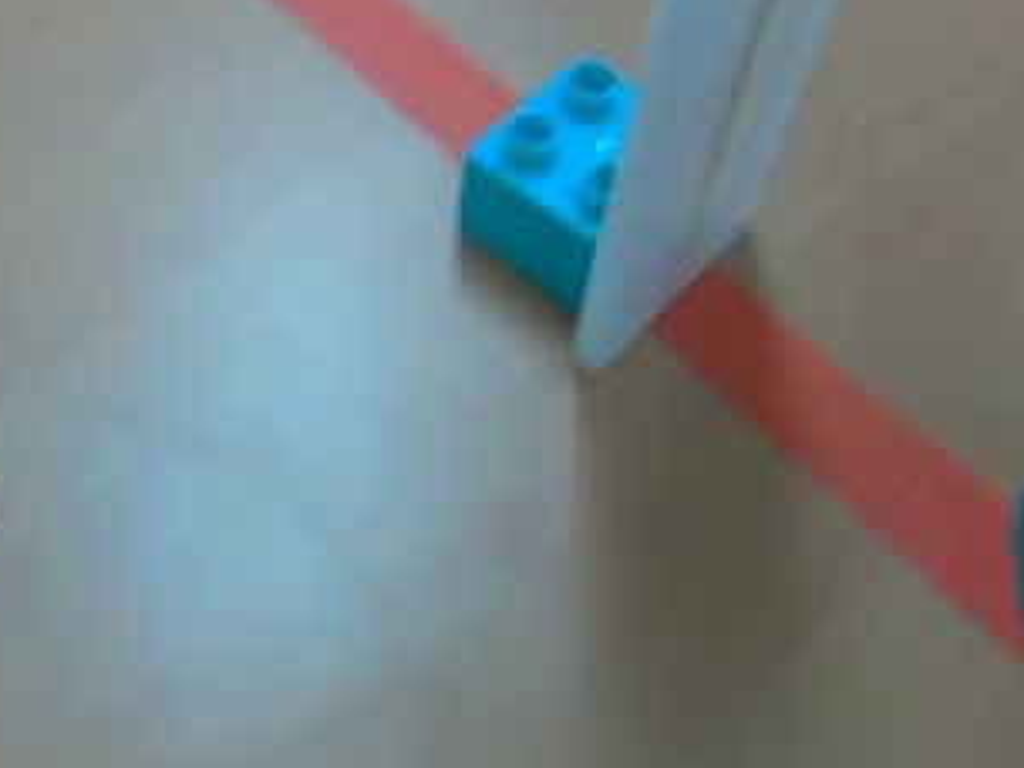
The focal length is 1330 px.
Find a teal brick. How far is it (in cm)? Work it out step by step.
Location: (557, 170)
Edges: (513, 272), (566, 67)
Span in pixels = sqrt((566 - 513)^2 + (272 - 67)^2) = 212 px
True span ≈ 3.3 cm
Distance from the camera = focal length * true span / span in pixels = 1330 * 3.3 / 212 = 20.7 cm
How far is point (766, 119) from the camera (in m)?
0.201
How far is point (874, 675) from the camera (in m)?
0.190
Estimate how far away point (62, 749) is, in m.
0.180
